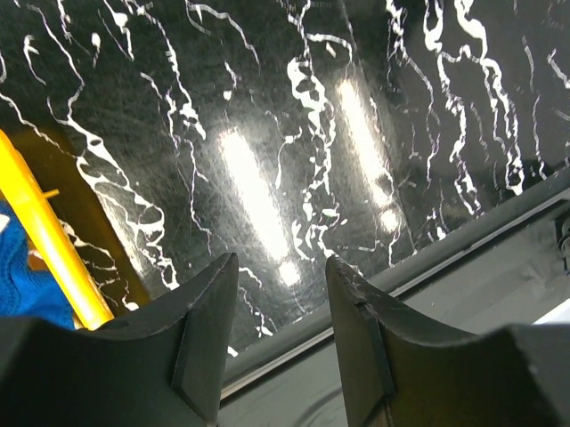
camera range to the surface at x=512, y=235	15 in
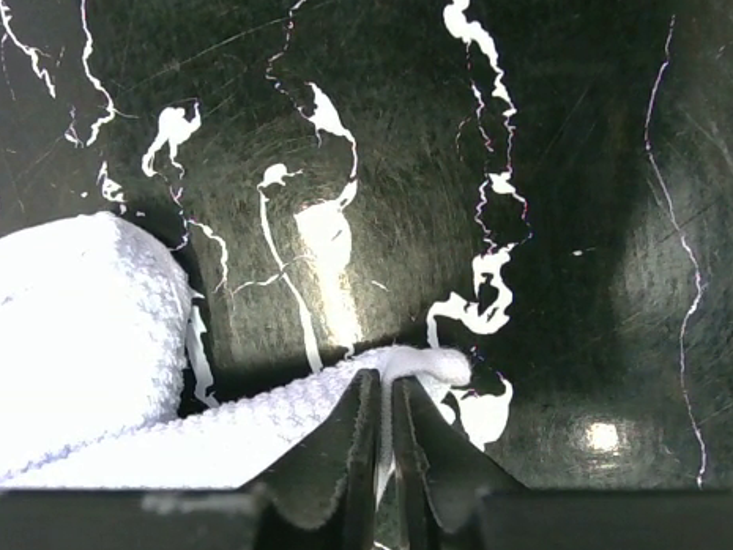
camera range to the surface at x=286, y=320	7 in
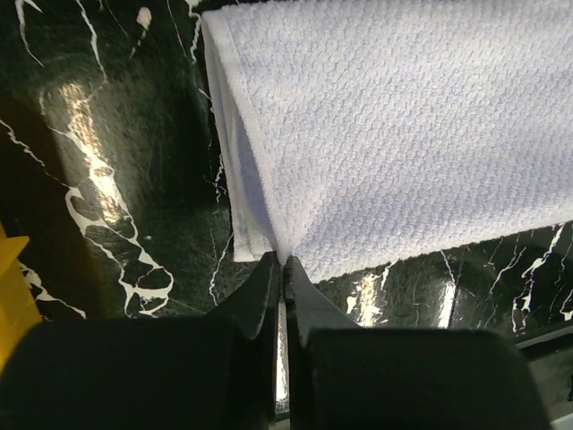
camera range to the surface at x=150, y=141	6 in
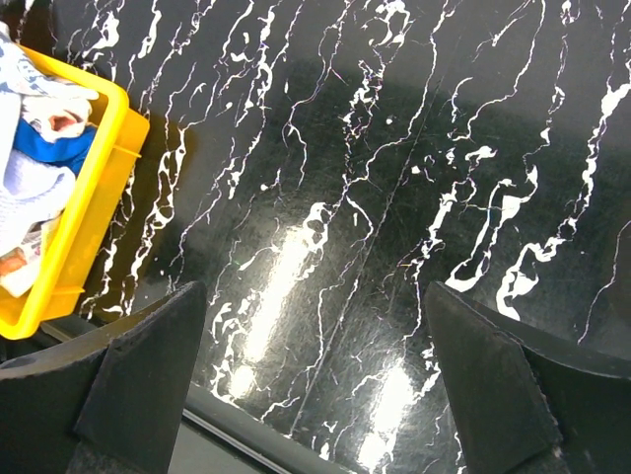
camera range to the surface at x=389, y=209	13 in
